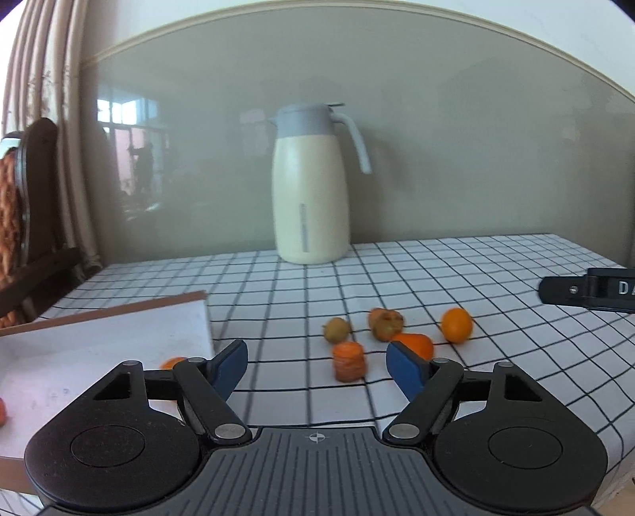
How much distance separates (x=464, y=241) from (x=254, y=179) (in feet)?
1.542

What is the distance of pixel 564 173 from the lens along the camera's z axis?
58.5cm

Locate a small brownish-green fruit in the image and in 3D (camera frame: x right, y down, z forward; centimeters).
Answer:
(336, 330), at (1.8, 5.3, 28.1)

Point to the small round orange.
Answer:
(457, 326)

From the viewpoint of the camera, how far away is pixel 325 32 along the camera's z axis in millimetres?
477

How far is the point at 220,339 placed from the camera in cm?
30.7

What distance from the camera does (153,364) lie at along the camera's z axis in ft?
0.840

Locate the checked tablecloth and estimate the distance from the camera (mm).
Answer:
[457,278], 415 mm

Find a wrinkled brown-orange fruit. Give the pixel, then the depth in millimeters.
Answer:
(384, 324), 275 millimeters

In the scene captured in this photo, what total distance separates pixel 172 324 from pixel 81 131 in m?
0.639

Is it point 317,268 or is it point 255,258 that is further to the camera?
point 255,258

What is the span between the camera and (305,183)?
460mm

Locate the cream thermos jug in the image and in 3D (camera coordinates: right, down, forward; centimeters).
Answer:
(312, 191), at (-0.9, -13.3, 46.3)

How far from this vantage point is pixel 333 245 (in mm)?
502

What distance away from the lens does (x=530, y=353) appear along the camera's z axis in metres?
0.233

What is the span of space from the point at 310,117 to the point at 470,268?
36.0 centimetres

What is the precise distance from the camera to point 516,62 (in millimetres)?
484

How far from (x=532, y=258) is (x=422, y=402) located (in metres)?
0.558

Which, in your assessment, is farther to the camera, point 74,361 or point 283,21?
point 283,21

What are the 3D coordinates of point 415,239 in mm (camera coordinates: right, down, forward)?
(219, -79, 640)

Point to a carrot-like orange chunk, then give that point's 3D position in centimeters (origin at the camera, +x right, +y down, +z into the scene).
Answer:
(349, 360), at (2.6, 7.0, 23.3)

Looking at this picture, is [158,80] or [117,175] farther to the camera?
[117,175]

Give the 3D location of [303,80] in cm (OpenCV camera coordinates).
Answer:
(-2.9, -39.9, 51.8)
